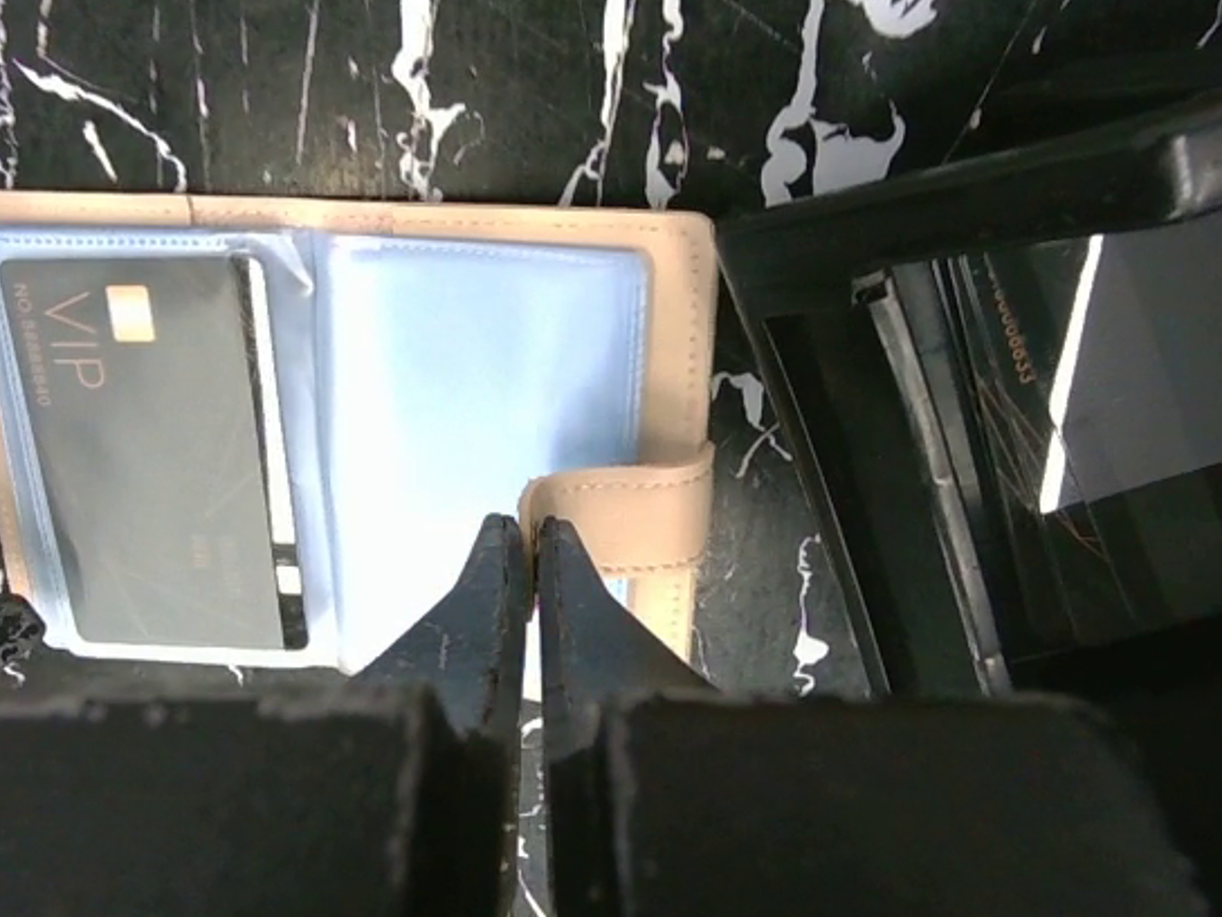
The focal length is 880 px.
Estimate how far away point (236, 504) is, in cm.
18.5
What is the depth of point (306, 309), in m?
0.17
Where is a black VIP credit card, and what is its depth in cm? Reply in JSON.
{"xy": [135, 344], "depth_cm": 17.6}
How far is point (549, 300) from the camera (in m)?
0.17
